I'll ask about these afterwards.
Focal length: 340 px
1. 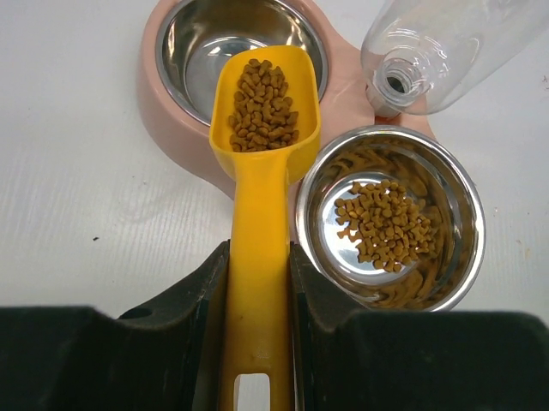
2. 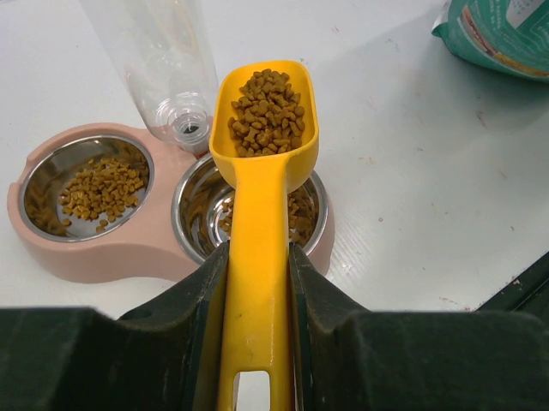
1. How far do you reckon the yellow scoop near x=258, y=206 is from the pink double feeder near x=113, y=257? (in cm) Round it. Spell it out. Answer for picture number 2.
twenty centimetres
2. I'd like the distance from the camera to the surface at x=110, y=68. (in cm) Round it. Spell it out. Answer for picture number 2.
forty-four centimetres
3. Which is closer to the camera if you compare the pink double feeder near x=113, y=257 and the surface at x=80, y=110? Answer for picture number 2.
the pink double feeder near x=113, y=257
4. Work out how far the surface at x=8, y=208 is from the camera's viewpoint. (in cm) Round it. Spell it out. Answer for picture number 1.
twenty-three centimetres
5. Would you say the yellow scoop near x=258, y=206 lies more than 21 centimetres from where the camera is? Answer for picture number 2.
no
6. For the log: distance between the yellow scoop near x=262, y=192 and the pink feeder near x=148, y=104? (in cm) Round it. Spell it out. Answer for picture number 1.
thirteen centimetres
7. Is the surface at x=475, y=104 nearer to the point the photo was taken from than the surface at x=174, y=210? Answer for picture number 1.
no
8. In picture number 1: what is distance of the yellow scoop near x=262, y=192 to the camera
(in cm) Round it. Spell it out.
fourteen centimetres
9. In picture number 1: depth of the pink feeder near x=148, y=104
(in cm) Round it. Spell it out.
twenty-three centimetres
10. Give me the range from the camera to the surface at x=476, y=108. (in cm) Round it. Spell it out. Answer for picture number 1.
thirty-one centimetres
